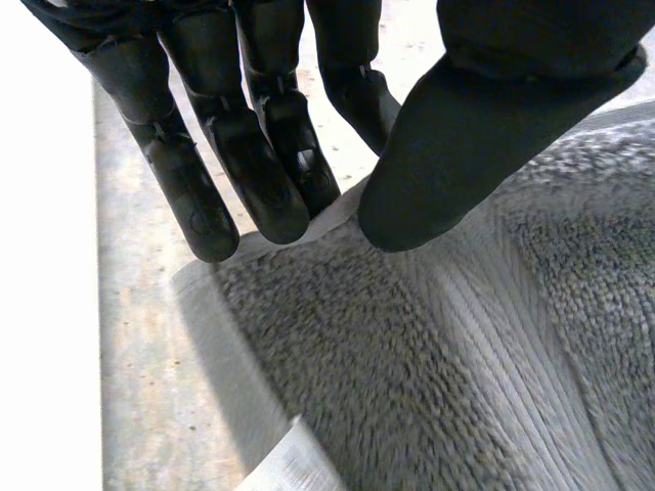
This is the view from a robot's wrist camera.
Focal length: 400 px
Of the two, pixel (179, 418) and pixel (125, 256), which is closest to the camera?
pixel (179, 418)

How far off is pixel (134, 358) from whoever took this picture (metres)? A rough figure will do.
0.58

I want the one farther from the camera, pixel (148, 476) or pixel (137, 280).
pixel (137, 280)

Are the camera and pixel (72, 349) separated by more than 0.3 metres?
Yes.

